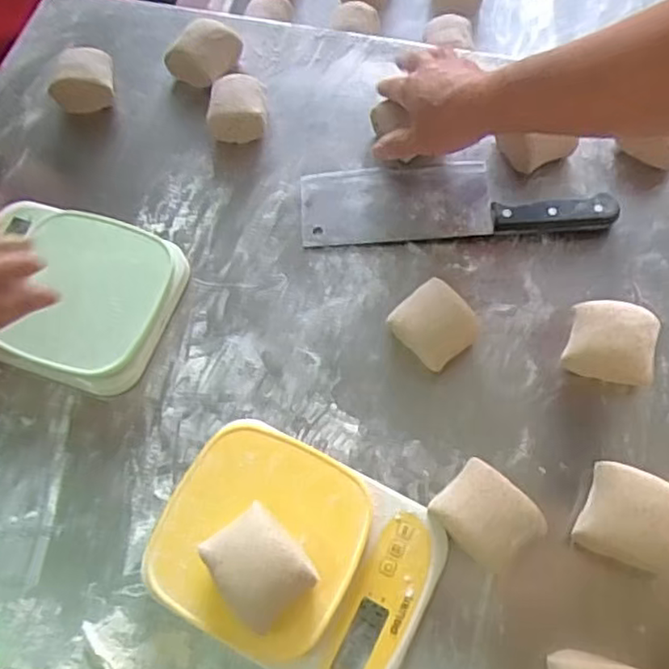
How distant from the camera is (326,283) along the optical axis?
22.71 inches

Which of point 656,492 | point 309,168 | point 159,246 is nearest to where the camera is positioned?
point 656,492

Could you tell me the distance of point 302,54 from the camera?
69.6cm

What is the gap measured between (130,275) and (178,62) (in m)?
0.258

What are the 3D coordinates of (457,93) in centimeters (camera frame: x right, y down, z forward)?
(9.5, -18.7, 49.7)

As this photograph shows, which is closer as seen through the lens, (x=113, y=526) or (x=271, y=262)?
(x=113, y=526)

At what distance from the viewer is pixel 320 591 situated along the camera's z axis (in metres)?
0.442

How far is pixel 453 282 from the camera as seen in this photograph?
0.573 m

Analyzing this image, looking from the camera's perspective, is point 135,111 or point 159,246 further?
point 135,111

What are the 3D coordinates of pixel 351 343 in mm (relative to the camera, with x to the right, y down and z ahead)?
(15, 8, 553)

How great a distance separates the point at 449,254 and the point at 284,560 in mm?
308

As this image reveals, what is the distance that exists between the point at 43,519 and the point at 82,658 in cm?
10.7

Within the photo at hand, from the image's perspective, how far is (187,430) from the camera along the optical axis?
0.529 m

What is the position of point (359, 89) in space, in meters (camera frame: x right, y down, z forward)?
(0.026, -0.255, 0.667)

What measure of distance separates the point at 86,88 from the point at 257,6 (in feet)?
0.920

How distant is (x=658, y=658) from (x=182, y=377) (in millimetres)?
416

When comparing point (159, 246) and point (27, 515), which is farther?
point (159, 246)

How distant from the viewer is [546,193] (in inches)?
23.70

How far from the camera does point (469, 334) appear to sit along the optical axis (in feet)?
1.715

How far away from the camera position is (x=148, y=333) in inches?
21.53

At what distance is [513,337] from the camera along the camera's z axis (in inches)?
21.52

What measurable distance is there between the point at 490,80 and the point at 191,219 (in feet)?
0.984

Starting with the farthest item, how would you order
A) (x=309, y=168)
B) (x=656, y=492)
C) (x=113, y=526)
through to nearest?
(x=309, y=168), (x=113, y=526), (x=656, y=492)
